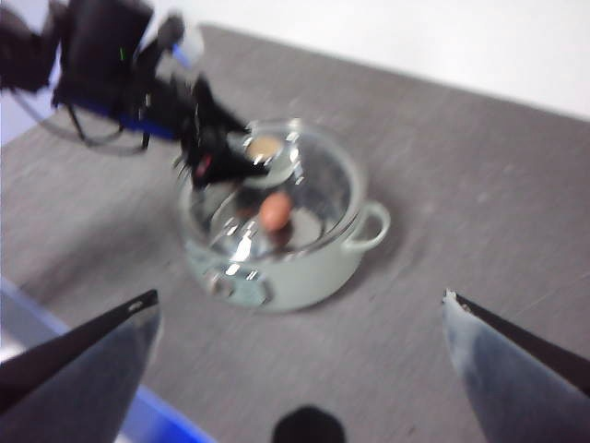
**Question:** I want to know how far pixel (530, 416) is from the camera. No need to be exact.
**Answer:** 9 cm

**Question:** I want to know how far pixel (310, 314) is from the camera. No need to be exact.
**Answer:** 55 cm

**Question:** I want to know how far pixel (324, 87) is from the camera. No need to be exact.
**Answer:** 87 cm

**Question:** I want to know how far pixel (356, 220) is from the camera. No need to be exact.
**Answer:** 48 cm

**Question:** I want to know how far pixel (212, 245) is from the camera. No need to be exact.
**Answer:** 47 cm

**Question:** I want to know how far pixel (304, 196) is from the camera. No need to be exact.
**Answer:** 62 cm

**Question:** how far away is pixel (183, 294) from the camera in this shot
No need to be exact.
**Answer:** 58 cm

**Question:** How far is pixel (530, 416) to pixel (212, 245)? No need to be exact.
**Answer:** 40 cm

